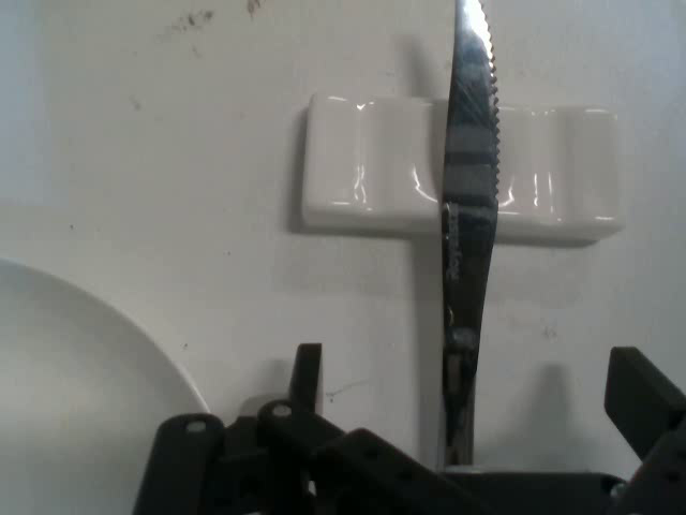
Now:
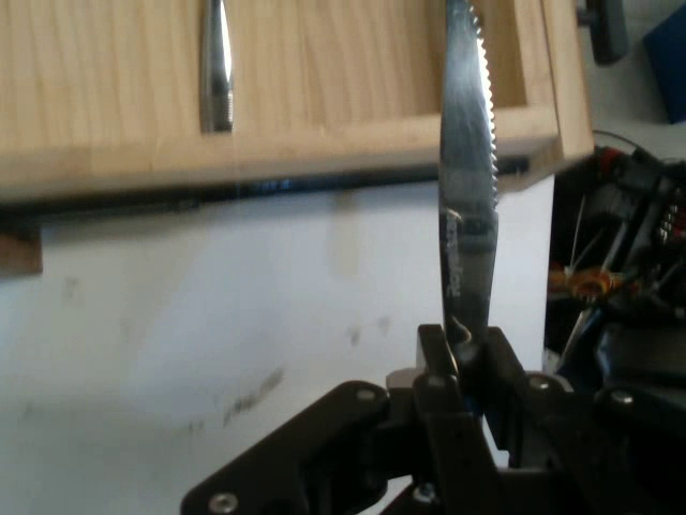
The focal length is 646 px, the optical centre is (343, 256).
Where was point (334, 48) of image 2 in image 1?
out of view
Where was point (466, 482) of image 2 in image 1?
on the gripper
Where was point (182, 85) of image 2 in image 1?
out of view
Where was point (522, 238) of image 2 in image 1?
out of view
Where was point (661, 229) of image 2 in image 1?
out of view
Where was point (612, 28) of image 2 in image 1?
out of view
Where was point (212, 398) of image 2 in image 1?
out of view
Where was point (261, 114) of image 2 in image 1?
out of view
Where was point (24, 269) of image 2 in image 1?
out of view
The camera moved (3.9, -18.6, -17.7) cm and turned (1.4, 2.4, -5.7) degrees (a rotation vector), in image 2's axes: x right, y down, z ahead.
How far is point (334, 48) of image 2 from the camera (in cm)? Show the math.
Match in image 1: out of view, so can't triangulate
Estimated depth ~ 41.4 cm
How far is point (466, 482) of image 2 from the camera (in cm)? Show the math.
Match in image 1: it moves with the camera, so can't triangulate
Estimated depth ~ 9.8 cm
